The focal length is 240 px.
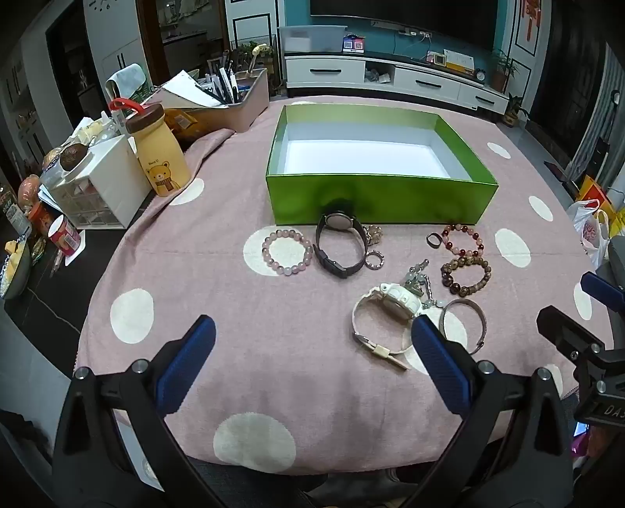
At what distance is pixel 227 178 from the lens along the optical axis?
346 millimetres

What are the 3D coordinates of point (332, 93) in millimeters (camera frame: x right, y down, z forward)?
(159, -1237, 1644)

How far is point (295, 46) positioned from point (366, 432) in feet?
6.624

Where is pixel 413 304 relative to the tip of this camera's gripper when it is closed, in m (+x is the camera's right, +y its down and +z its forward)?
(0.083, 0.012, 0.051)

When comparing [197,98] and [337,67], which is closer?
[197,98]

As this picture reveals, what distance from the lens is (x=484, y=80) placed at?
4.542 ft

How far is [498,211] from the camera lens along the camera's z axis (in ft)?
0.979

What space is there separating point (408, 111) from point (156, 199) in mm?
448

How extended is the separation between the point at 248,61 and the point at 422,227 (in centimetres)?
192.7

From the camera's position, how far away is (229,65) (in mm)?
405

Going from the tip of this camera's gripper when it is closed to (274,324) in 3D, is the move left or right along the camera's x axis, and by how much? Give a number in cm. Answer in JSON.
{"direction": "left", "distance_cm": 3.6}

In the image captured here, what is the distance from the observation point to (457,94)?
57.20 inches

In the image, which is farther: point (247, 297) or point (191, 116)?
point (191, 116)

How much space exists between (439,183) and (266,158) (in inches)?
10.66

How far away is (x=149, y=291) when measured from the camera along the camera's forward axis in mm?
232

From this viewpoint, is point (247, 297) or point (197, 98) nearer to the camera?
point (247, 297)

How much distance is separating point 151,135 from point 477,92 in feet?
7.697

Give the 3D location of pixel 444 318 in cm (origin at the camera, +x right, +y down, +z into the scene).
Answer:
(13.3, 7.1, 20.9)

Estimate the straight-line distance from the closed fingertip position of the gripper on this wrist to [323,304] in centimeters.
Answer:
9.8

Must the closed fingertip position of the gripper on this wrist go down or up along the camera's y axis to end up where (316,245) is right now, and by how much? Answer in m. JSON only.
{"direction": "up", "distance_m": 0.037}

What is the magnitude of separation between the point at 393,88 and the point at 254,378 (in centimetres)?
205.5

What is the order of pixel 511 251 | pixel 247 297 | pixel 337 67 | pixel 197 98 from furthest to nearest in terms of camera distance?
pixel 337 67, pixel 197 98, pixel 511 251, pixel 247 297

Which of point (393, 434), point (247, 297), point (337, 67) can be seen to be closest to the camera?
point (393, 434)

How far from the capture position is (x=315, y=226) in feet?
0.932

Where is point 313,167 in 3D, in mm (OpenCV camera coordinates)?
(2, -121, 350)

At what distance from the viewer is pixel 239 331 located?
0.210m

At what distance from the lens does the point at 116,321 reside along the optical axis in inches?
8.06
